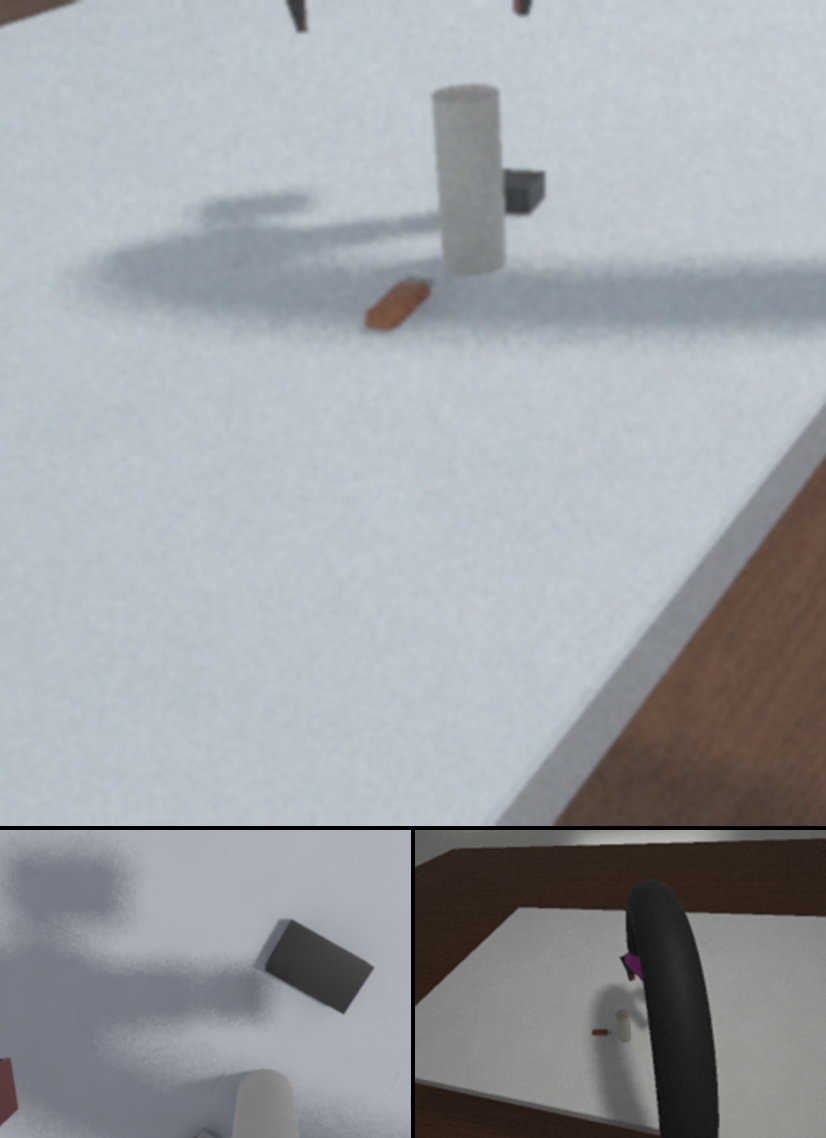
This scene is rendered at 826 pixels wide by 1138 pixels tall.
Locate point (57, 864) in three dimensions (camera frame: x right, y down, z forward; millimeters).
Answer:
(-73, -60, 191)

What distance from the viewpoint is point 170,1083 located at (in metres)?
0.213

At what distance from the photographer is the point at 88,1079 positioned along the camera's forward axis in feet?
0.721

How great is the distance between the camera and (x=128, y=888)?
0.619 feet

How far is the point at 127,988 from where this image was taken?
0.664 ft

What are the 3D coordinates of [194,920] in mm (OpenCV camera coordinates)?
(-5, -32, 188)

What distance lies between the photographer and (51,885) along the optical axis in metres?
0.194

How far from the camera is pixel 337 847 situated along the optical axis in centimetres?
16.8

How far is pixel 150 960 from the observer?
19.7 cm

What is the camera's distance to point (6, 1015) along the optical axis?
0.217m

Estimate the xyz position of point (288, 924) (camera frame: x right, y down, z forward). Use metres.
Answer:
(0.041, -0.029, 0.180)

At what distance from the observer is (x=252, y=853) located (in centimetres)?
17.5

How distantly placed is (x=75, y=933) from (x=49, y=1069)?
0.260 feet
